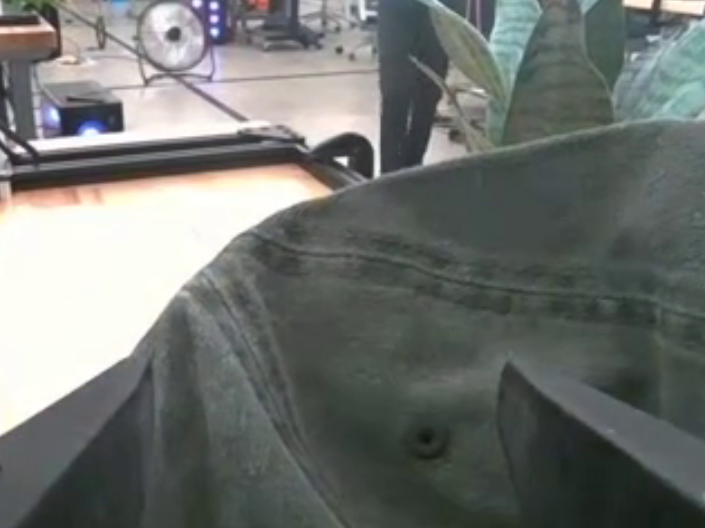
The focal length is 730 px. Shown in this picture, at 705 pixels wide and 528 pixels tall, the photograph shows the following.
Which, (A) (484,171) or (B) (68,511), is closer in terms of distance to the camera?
(B) (68,511)

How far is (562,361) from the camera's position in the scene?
165mm

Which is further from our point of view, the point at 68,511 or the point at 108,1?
the point at 108,1

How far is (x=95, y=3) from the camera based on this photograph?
4192 millimetres

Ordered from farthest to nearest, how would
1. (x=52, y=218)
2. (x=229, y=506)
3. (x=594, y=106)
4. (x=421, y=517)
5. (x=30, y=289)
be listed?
1. (x=52, y=218)
2. (x=30, y=289)
3. (x=594, y=106)
4. (x=421, y=517)
5. (x=229, y=506)

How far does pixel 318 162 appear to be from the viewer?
0.778 metres

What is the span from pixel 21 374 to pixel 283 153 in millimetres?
463

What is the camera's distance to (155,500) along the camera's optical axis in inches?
5.34

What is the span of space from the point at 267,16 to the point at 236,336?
16.226 feet

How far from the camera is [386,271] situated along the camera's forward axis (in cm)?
17.3

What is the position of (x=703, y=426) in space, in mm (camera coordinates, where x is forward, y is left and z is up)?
(150, -68, -32)

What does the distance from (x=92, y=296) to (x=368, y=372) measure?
1.257 ft

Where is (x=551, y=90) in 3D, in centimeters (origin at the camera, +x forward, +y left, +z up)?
(34.2, -8.8, 7.8)

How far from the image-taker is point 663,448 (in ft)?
0.260

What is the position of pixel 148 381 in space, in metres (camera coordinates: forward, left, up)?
(0.102, 0.030, -0.017)

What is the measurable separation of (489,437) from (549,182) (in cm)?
5.8

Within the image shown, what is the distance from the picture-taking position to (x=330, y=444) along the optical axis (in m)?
0.161

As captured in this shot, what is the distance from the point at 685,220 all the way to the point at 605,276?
1.9 centimetres

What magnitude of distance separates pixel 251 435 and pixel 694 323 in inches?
3.59

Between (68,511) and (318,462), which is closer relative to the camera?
(68,511)

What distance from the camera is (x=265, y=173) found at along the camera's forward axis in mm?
768

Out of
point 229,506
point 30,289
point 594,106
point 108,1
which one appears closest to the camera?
point 229,506

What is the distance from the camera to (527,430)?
0.101 meters
